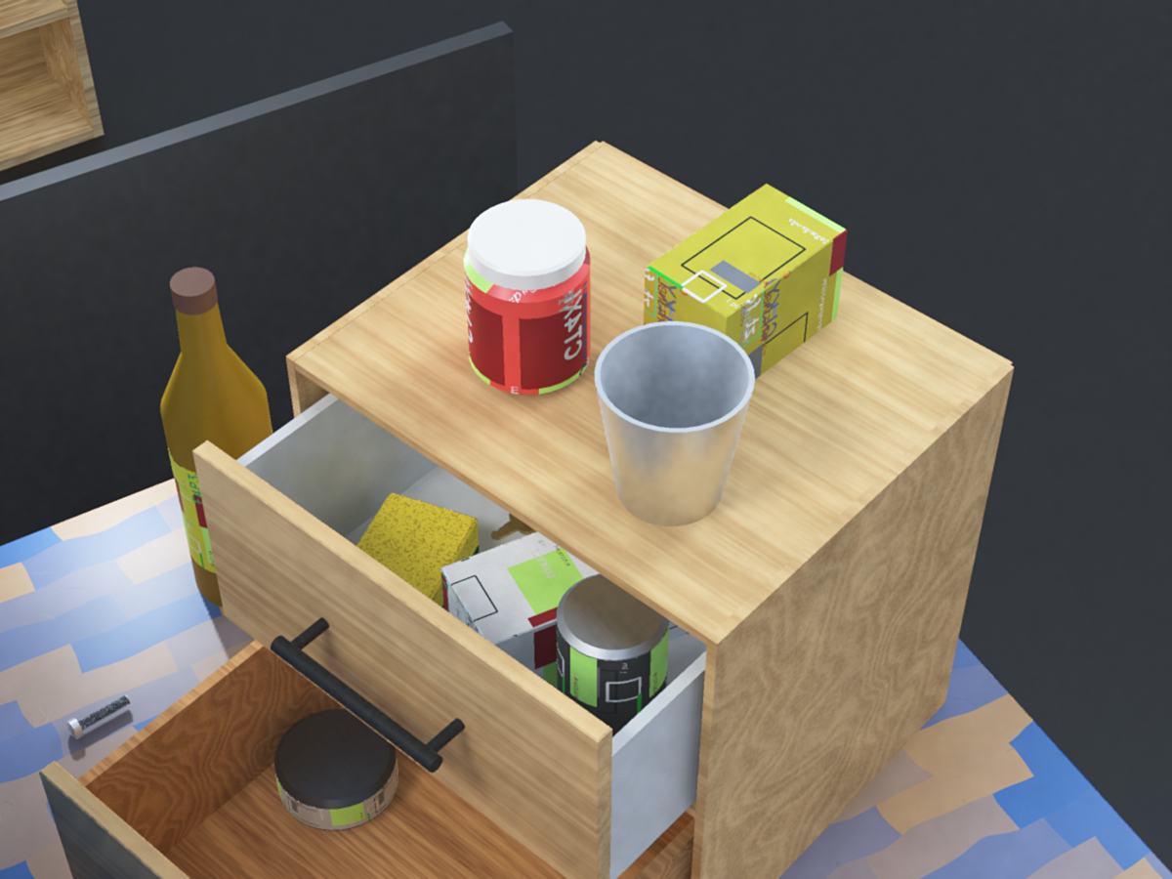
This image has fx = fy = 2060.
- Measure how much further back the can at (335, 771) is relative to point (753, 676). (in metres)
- 0.23 m
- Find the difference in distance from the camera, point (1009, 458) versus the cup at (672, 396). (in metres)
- 1.61 m
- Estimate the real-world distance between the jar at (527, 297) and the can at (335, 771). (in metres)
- 0.41 m
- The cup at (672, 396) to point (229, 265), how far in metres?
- 0.83 m
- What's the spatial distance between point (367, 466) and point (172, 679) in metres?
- 0.28 m
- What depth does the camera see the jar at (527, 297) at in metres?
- 1.20 m
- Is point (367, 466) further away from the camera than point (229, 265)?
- No
